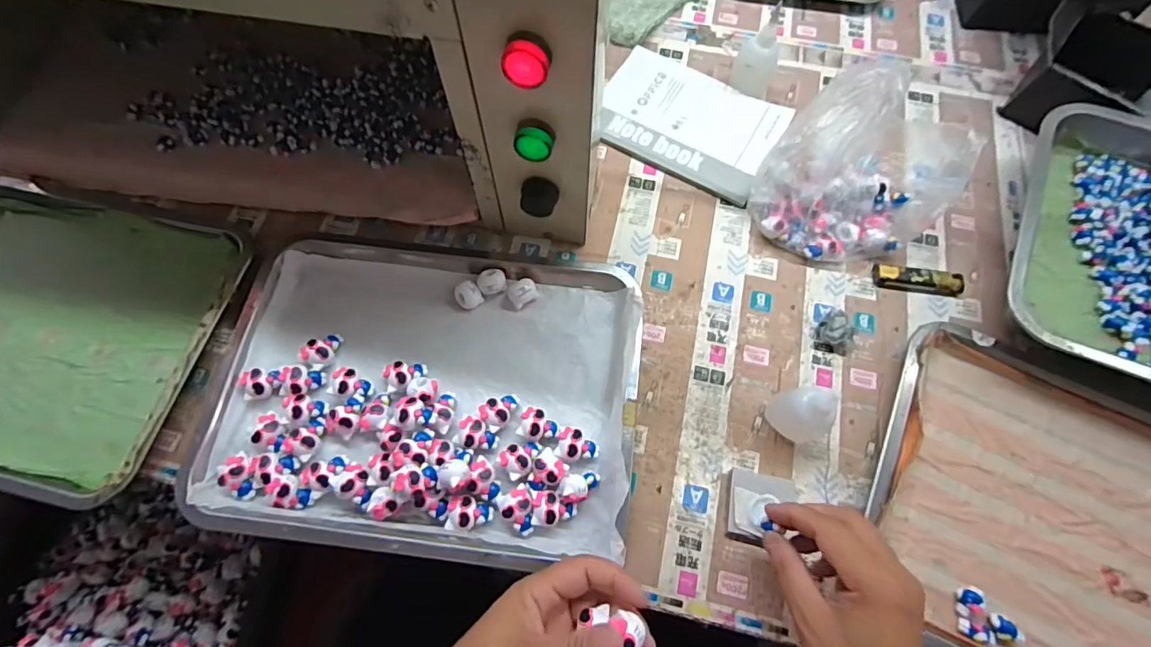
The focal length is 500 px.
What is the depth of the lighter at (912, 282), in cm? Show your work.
Opposite edges: (871, 274), (964, 286)
Physical size ≈ 9.0 cm
Size in pixels = √((964 - 871)² + (286 - 274)²) = 94 px
Depth = focal length · physical size / size in pixels = 500 · 9.0 / 94 = 47.9 cm
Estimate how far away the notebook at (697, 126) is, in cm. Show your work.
Opposite edges: (606, 84), (765, 157)
Physical size ≈ 19.2 cm
Size in pixels = √((765 - 606)² + (157 - 84)²) = 175 px
Depth = focal length · physical size / size in pixels = 500 · 19.2 / 175 = 54.9 cm
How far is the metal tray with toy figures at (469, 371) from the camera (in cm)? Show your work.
Opposite edges: (180, 474), (628, 474)
Physical size ≈ 38.1 cm
Size in pixels = 628 - 180 = 448 px
Depth = focal length · physical size / size in pixels = 500 · 38.1 / 448 = 42.5 cm
